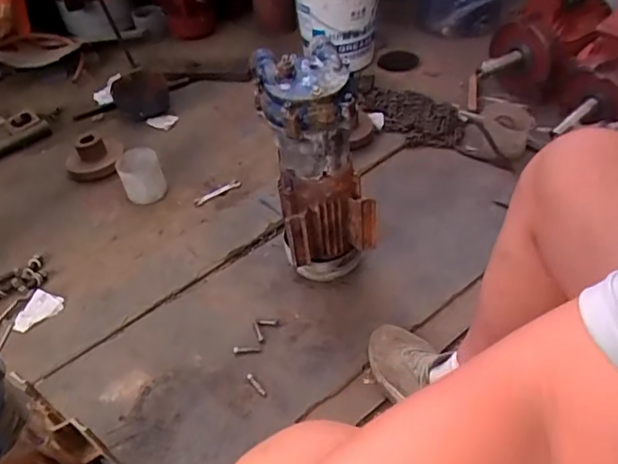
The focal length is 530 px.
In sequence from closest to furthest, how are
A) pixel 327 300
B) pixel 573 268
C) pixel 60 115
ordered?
pixel 573 268, pixel 327 300, pixel 60 115

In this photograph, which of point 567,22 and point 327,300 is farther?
point 567,22

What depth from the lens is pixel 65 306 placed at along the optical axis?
1.216 metres

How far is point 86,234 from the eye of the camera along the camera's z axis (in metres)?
1.433

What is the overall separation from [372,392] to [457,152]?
0.801 meters

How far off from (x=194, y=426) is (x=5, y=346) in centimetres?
49.5

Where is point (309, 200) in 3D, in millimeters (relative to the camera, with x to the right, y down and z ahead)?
(1, -61, 1031)

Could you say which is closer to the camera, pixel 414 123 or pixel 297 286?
pixel 297 286

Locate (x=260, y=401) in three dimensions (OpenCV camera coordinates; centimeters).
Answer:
(-9.4, 32.3, 101.2)

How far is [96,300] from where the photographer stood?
1.226m

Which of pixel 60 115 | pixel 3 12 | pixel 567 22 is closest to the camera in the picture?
pixel 567 22

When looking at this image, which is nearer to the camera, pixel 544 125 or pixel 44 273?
pixel 44 273

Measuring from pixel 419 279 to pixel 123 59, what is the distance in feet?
6.108

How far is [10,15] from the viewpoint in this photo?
2257 mm

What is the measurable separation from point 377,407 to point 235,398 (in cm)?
26.9

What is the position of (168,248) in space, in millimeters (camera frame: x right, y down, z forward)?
(-355, 41, 1336)

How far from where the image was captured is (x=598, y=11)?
1.549m

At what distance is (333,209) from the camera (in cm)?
105.7

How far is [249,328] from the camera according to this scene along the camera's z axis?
1128 millimetres

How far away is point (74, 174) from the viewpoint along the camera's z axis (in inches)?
62.22

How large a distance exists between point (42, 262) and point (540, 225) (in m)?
1.181

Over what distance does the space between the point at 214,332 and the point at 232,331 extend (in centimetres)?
3.9

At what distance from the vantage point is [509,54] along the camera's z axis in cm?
161.9
